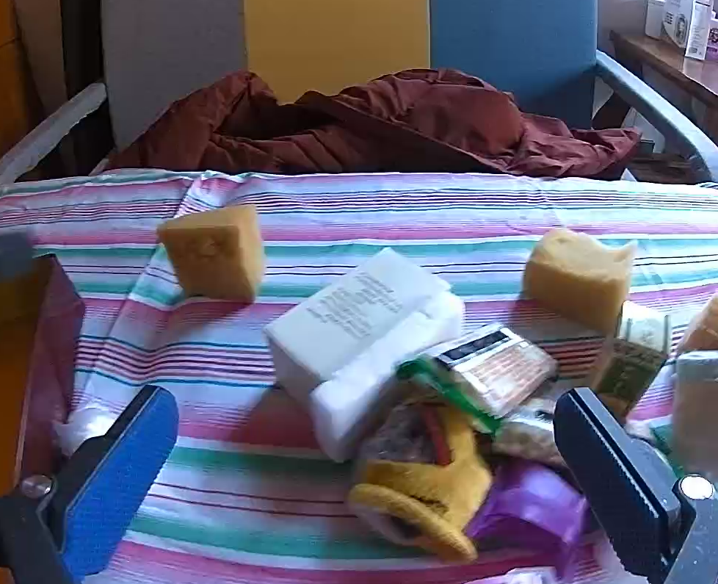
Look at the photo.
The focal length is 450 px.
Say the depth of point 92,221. It's roughly 41.1 centimetres from the lens.
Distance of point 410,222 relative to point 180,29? Roughly 78.5 centimetres.
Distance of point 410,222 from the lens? It's roughly 38.3 centimetres from the lens.
